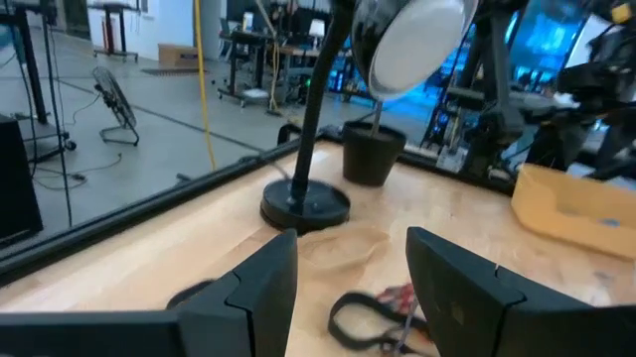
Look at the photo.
How wide must the gripper open to fit around the dark pot at pixel [372, 153], in inches?
3.6 inches

What's the distance from my viewpoint to the lamp at pixel [407, 31], in inches?
10.7 inches

